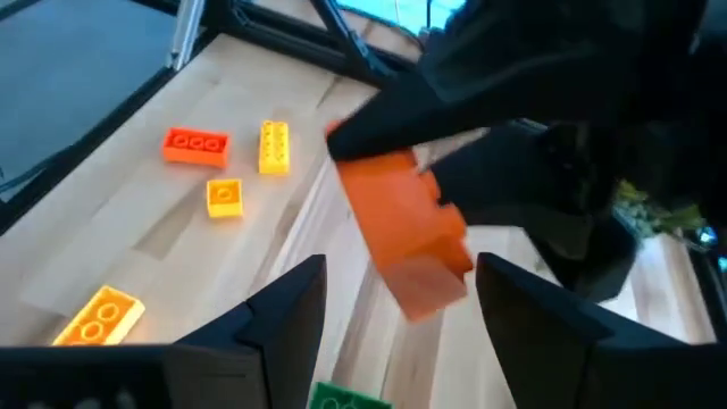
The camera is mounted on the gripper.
Question: how wide would u say the orange block at <193, 147> is
In centimetres, please. Round it.
Answer: 4 cm

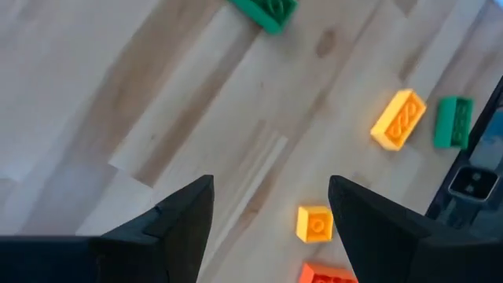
Question: how wide would u say the small orange block at <394, 126> is
In centimetres, please. Round it.
Answer: 4 cm

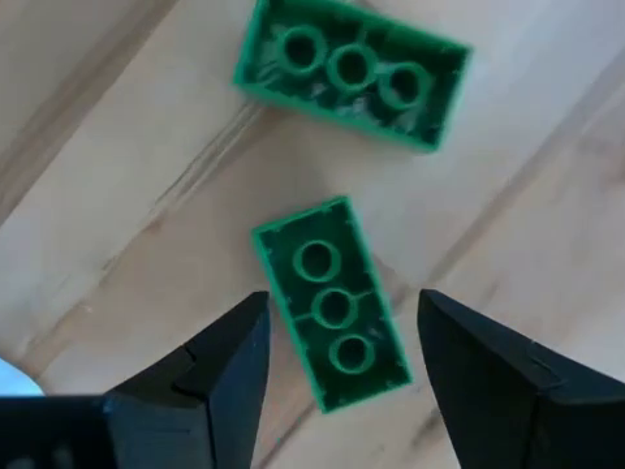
Question: how wide would u say the green block at <328, 293> is
In centimetres, please. Round it.
Answer: 3 cm

